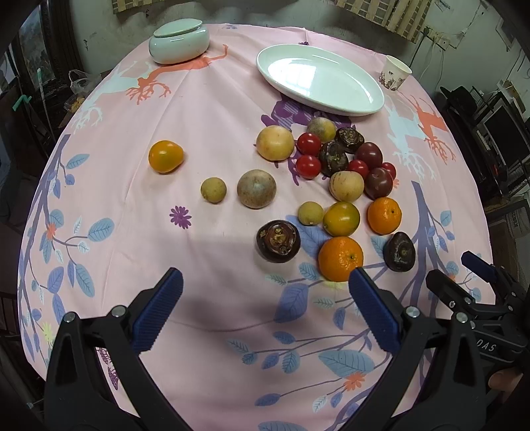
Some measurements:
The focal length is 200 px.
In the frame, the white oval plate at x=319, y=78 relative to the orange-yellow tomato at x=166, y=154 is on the right.
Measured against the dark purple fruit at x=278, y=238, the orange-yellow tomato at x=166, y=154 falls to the left in the image.
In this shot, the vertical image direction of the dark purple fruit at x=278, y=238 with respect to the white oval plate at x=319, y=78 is down.
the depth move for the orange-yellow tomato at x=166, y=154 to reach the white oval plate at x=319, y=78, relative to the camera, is farther
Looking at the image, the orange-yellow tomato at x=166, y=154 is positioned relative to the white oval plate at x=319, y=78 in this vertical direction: down.
